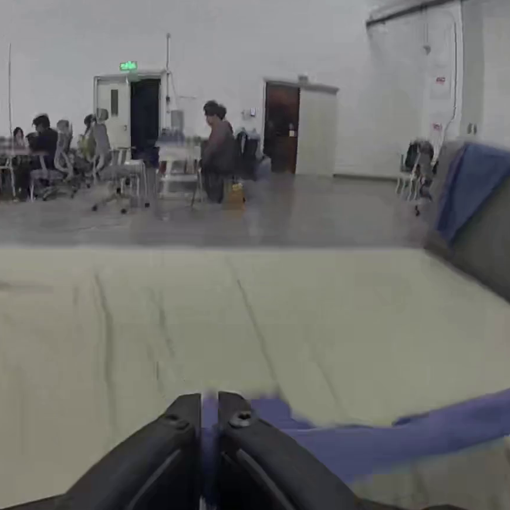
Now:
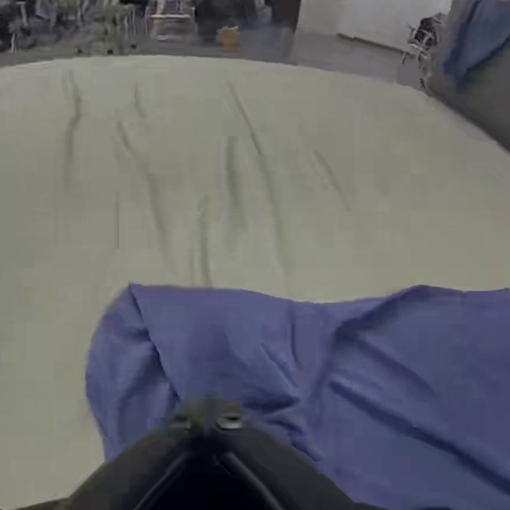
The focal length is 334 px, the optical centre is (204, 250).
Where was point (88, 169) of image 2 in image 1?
[127, 409]
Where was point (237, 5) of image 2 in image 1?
[239, 160]
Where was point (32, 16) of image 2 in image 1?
[51, 168]
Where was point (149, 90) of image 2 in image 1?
[170, 305]
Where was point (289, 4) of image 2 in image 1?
[287, 149]
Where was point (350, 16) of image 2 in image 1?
[343, 154]
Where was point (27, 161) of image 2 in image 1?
[70, 392]
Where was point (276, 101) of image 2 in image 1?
[284, 310]
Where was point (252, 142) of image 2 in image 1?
[266, 370]
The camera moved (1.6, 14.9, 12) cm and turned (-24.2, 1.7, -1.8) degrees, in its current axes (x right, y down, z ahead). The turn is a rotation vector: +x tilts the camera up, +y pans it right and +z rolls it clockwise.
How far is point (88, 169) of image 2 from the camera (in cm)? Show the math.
In image 1: (127, 409)
Lens distortion: too large to triangulate
Depth: about 46.6 cm
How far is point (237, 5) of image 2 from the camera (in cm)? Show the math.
In image 1: (239, 160)
Lens distortion: too large to triangulate
Depth: about 327.5 cm
